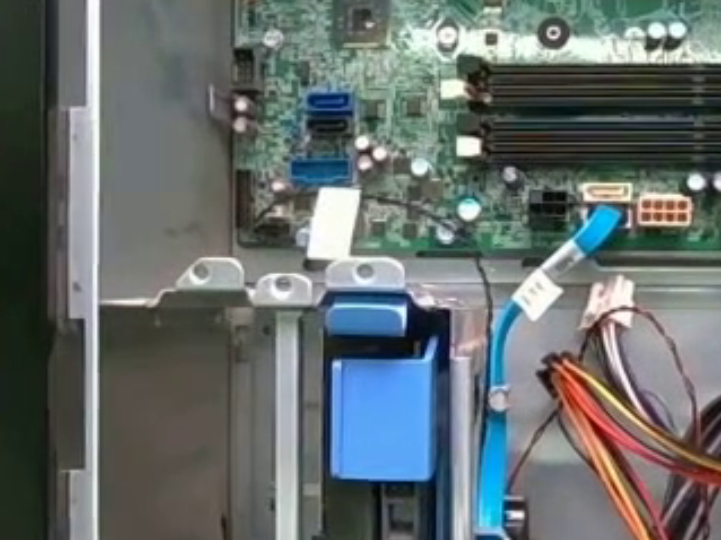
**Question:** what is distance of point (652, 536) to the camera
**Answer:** Roughly 26.2 centimetres.

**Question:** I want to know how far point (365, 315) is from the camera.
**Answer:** Roughly 19.1 centimetres.

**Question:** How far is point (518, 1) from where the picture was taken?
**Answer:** Roughly 33.5 centimetres.

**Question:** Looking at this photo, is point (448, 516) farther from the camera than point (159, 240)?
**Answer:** No.

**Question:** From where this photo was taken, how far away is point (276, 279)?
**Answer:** Roughly 20.1 centimetres.

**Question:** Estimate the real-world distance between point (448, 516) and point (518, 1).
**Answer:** Roughly 21.0 centimetres.

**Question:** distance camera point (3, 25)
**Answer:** Roughly 19.6 centimetres.

